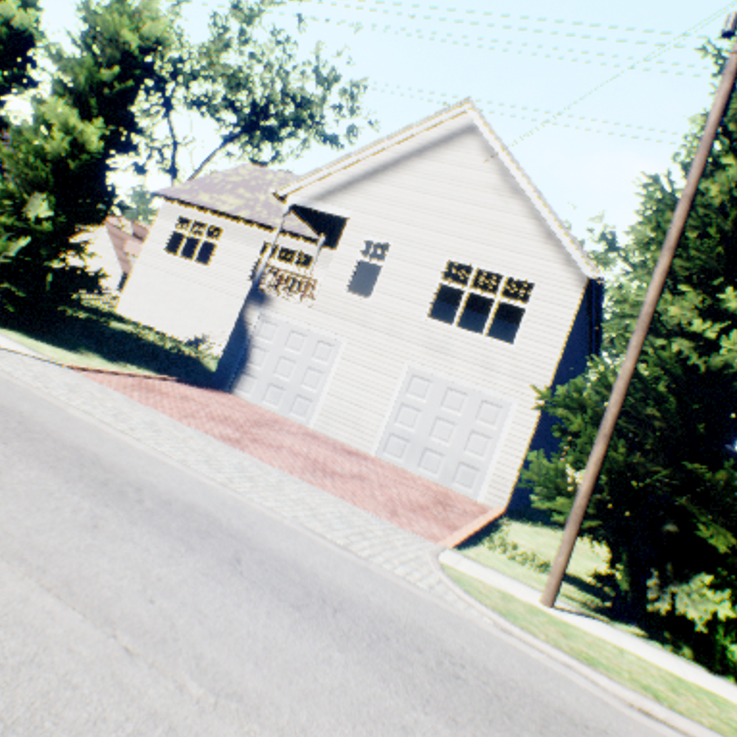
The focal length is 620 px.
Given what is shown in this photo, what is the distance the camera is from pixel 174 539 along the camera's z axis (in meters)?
6.06

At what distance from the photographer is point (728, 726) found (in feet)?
22.9

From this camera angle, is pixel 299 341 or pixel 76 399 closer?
pixel 76 399

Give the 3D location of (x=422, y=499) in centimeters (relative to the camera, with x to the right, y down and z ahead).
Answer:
(127, 303, 1467)

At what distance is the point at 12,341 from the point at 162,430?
6447 mm

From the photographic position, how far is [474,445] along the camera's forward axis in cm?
1729

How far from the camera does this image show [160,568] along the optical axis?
5.26 m

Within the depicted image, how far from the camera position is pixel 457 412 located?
17607 millimetres

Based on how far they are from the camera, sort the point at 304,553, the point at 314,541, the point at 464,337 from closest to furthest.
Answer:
the point at 304,553, the point at 314,541, the point at 464,337

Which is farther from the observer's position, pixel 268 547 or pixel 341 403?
pixel 341 403

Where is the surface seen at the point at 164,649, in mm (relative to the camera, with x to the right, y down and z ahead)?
(-1293, 1770, 4028)

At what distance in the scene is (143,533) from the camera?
5.89 meters

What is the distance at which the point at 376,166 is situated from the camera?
19884 mm

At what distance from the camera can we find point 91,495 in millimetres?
6368

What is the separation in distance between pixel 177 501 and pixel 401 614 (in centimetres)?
288

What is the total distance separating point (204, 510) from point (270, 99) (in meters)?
36.8

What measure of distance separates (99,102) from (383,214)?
915 centimetres

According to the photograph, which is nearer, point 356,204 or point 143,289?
point 356,204

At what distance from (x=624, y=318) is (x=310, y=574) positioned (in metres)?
7.30

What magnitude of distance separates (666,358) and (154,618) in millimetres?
9019

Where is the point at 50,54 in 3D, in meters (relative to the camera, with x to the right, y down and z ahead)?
(-9.12, -9.03, 17.17)

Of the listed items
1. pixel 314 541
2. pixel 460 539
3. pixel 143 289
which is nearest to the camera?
pixel 314 541

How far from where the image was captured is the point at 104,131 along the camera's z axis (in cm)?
1734
